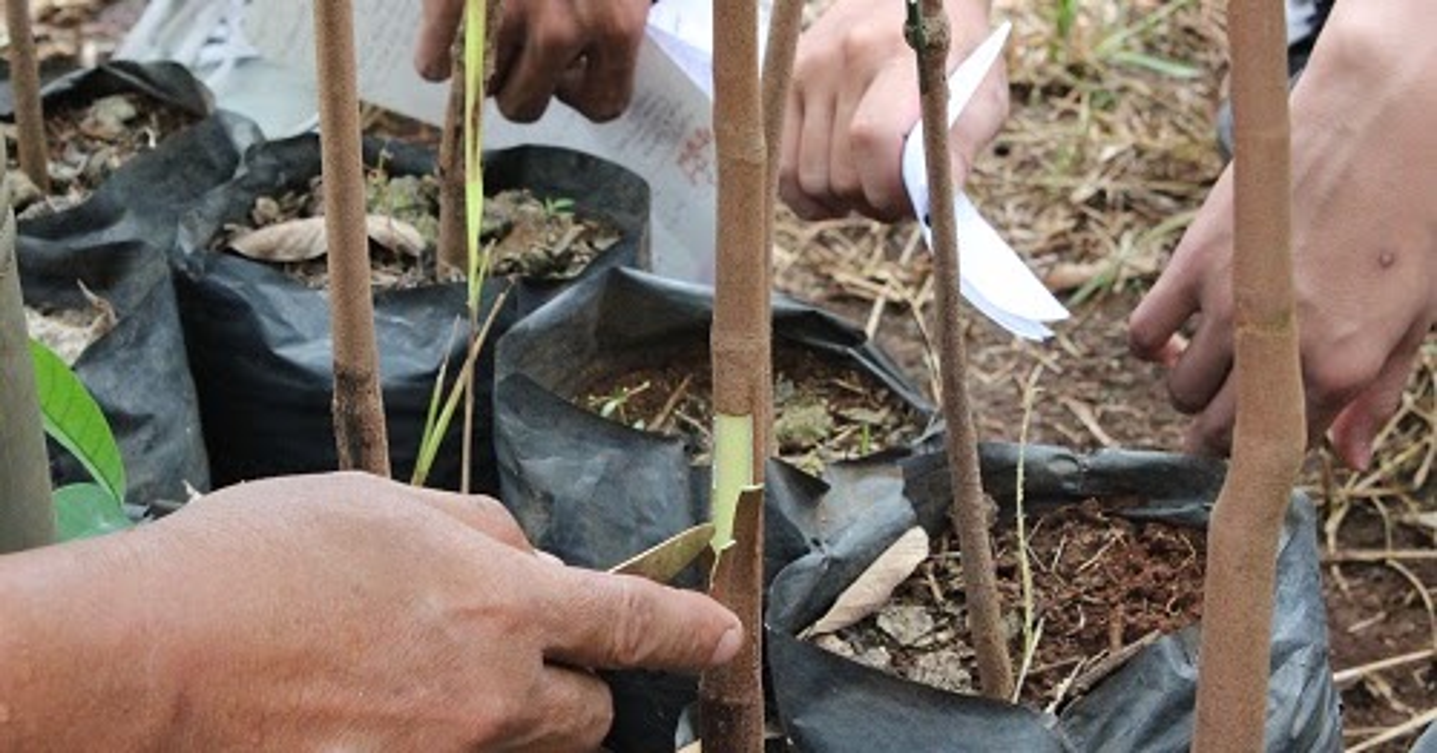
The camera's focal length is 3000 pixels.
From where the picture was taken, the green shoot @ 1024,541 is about 90.1 cm away.
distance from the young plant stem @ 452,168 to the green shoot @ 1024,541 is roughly 28.0 cm
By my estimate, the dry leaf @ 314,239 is 114.0 cm from the camera.
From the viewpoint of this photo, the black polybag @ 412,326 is 109.2 cm away.
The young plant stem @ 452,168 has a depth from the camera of 106.9 cm.
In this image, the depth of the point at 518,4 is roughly 110.8 cm.
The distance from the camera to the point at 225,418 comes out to 114.4 cm.
